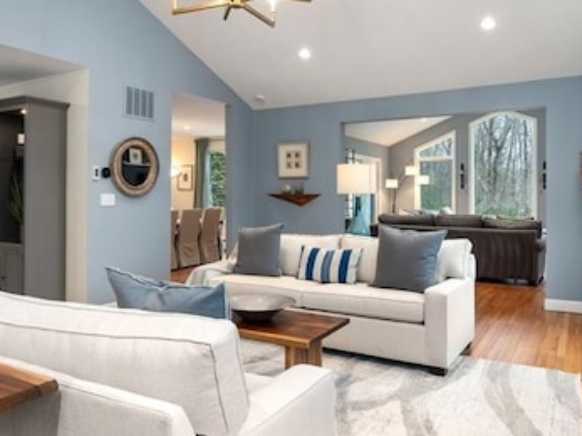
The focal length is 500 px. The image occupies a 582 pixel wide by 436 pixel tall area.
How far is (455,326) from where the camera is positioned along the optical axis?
11.2ft

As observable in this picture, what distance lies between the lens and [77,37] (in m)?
4.56

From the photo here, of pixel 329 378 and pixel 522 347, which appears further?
pixel 522 347

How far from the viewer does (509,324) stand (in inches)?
186

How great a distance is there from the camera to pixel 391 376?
333cm

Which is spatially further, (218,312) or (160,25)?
(160,25)

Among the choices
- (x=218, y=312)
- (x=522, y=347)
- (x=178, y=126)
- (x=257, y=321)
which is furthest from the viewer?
(x=178, y=126)

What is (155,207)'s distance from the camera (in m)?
5.46

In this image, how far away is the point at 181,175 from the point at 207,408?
10041 mm

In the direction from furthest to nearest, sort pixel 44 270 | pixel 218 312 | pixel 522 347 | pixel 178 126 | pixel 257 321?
pixel 178 126 > pixel 44 270 > pixel 522 347 > pixel 257 321 > pixel 218 312

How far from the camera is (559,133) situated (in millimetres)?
5201

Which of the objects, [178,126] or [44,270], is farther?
[178,126]

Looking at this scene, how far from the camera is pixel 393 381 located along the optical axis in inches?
128

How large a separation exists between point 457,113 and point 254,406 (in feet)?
16.9

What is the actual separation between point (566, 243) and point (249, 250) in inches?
131

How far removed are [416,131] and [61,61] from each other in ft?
29.7

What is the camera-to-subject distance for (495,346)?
4028mm

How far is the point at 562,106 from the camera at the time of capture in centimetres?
519

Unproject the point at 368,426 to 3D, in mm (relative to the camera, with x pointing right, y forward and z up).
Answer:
(396, 2629, -1066)

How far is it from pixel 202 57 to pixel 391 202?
7659mm

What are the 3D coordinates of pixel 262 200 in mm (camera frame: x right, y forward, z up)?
(-406, 7122, 264)

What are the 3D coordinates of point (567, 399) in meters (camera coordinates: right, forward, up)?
(1.61, 2.96, -1.05)

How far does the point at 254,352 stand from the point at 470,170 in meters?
8.44
